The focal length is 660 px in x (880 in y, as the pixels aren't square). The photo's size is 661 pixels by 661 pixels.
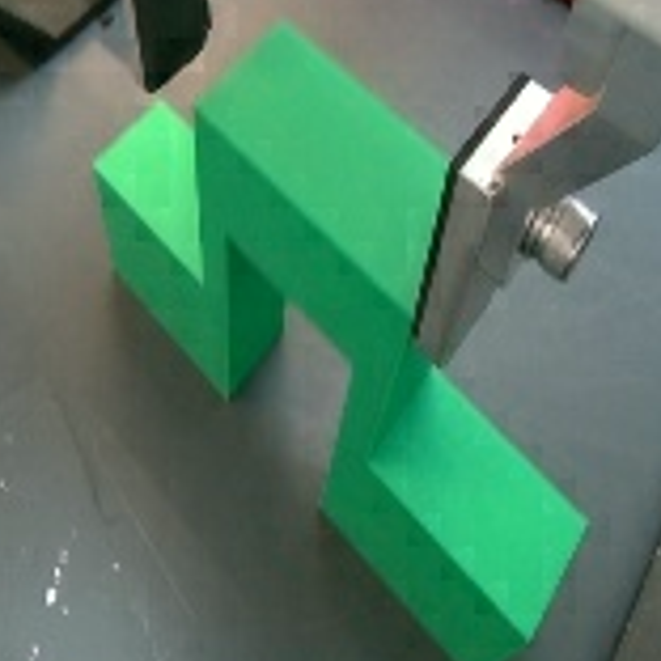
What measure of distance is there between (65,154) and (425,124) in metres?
0.152

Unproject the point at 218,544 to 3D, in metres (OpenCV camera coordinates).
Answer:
(-0.036, 0.051, 0.208)

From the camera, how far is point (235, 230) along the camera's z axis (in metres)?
0.160

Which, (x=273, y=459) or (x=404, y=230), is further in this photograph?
(x=273, y=459)

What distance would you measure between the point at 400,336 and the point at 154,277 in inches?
4.27

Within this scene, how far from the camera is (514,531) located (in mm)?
174

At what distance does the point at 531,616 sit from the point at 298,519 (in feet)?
0.249

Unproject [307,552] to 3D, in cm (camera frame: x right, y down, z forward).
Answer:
(-0.8, 5.3, 21.0)

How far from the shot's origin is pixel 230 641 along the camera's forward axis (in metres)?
0.197

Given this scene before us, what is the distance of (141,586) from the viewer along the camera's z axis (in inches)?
7.85

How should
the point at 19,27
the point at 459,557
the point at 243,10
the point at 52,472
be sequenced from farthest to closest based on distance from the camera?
the point at 243,10 → the point at 19,27 → the point at 52,472 → the point at 459,557

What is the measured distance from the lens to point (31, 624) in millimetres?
191

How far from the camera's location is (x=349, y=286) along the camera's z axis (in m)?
0.139

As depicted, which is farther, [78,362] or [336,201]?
[78,362]

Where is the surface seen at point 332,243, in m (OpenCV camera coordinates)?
(0.000, -0.013, 0.135)

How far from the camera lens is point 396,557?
0.194m

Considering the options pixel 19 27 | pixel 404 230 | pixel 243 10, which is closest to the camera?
pixel 404 230

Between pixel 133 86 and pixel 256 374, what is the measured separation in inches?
4.64

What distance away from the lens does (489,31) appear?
0.315 metres

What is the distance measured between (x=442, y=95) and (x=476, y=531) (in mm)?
170

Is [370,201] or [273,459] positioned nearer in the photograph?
[370,201]

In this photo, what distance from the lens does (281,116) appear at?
0.479 feet

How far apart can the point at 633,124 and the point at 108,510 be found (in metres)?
0.173
